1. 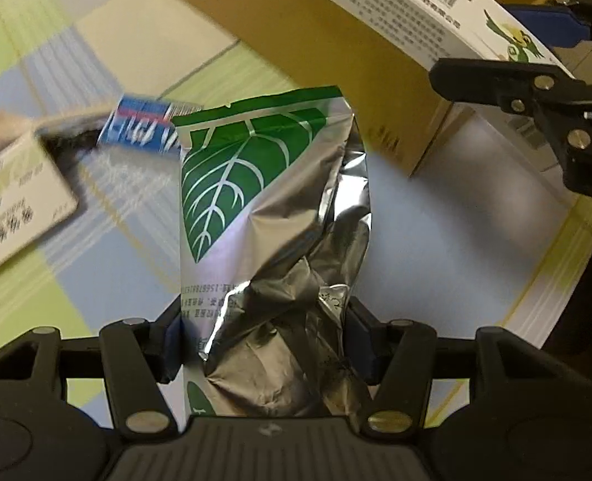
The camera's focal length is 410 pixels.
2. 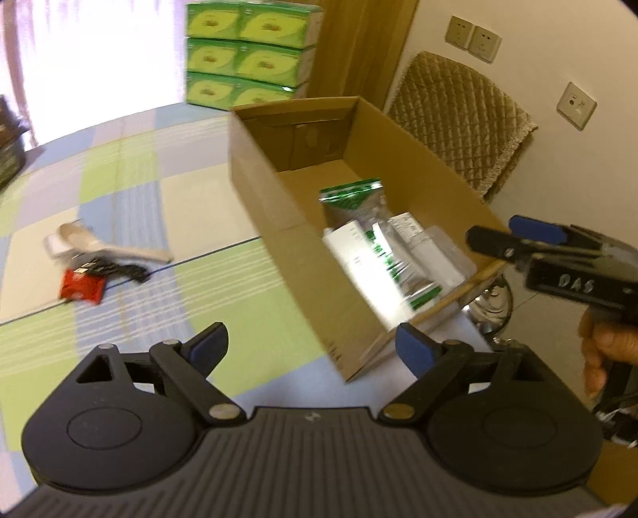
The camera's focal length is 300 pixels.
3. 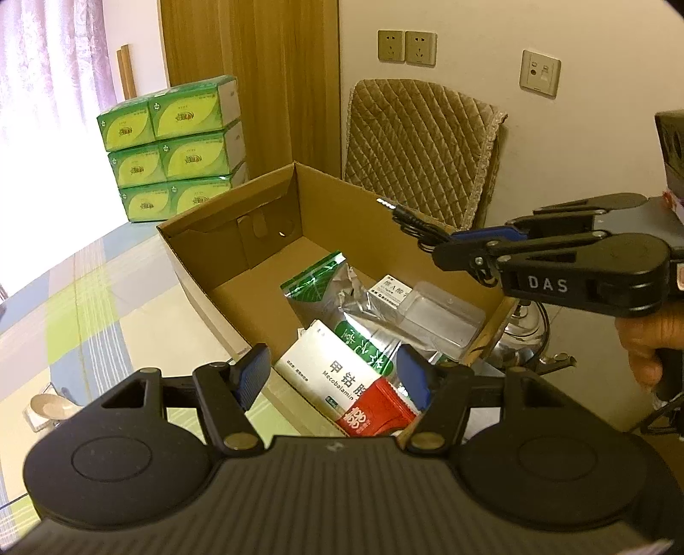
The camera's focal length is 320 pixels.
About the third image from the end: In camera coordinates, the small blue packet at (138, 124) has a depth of 301 mm.
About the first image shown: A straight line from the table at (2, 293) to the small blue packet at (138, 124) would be 182 mm long.
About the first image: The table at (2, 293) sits 280 mm from the camera.
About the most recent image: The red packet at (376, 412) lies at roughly 213 mm from the camera.
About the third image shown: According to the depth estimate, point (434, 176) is 700 mm from the camera.
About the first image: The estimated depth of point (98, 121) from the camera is 325 mm.
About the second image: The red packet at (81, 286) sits 271 mm from the camera.
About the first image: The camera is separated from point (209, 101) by 345 mm.
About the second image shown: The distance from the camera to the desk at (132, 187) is 394 mm.
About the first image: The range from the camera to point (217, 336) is 116 mm.
